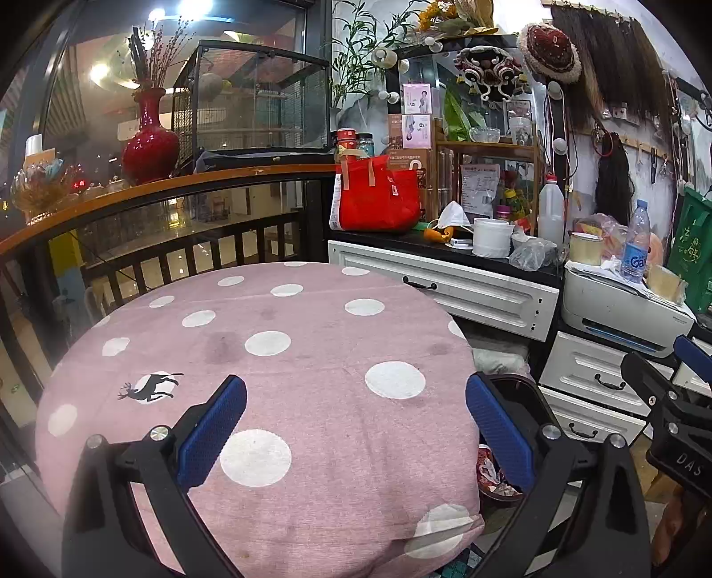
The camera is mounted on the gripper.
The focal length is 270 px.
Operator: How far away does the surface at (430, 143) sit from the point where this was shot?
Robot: Estimated at 87.5cm.
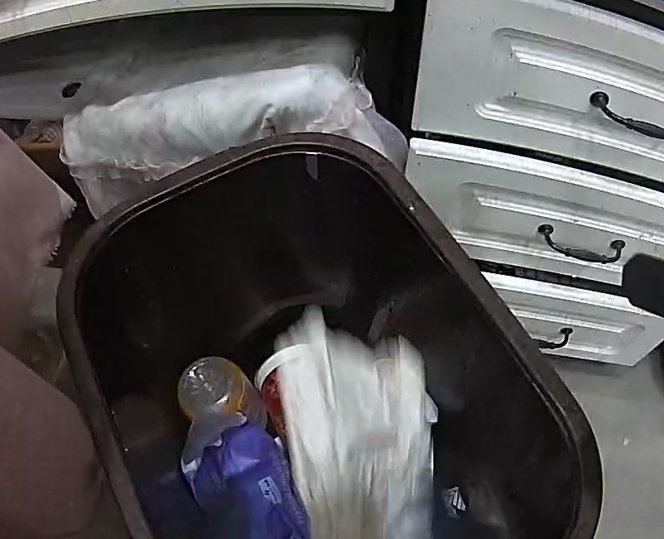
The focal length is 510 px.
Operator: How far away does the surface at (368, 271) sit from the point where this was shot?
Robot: Estimated at 36.4cm.
